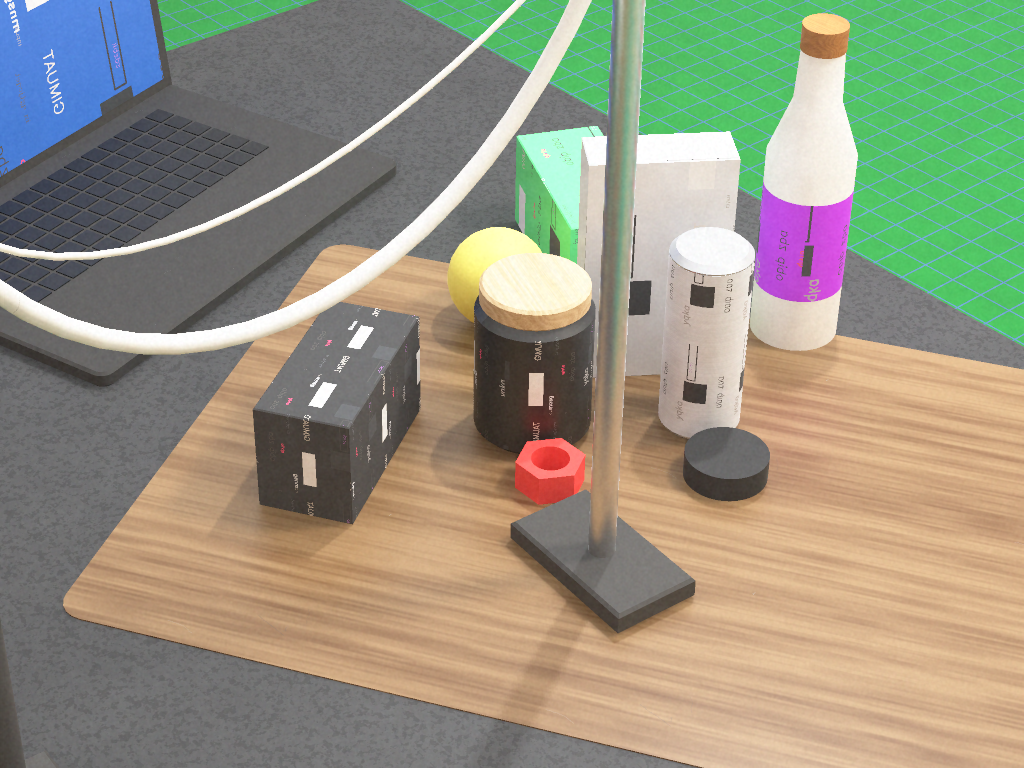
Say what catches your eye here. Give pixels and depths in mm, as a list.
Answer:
- can [705, 330]: 1302 mm
- bottle [806, 199]: 1373 mm

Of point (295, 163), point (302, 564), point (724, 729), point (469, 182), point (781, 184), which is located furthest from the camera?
point (295, 163)

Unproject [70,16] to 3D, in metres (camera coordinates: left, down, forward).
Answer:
(0.336, -0.280, 1.604)

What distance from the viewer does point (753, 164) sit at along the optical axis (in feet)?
10.700

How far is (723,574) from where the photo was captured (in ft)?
4.106

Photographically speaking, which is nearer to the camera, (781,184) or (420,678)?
(420,678)

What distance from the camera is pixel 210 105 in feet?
5.555

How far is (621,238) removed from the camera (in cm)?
111.1

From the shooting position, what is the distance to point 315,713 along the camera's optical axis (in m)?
1.154

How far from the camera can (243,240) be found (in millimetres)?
1528

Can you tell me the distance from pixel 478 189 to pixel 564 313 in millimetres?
354

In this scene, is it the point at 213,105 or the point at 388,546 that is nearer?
the point at 388,546

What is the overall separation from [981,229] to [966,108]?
0.378m

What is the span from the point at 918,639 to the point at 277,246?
0.567m

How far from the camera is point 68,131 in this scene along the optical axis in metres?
1.631

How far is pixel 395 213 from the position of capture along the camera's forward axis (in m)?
1.584

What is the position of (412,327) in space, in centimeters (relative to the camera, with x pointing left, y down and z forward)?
(6.3, -3.6, 132.8)

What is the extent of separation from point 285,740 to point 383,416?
0.243 metres
